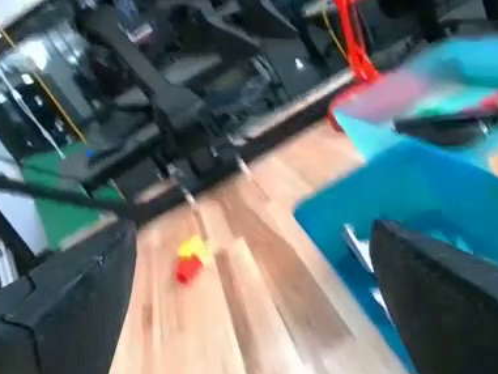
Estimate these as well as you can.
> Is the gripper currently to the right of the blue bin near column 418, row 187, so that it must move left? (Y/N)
N
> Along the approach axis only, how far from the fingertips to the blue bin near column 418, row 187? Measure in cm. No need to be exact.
about 26 cm
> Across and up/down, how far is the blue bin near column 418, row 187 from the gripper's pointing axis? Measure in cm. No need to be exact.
right by 17 cm and down by 10 cm
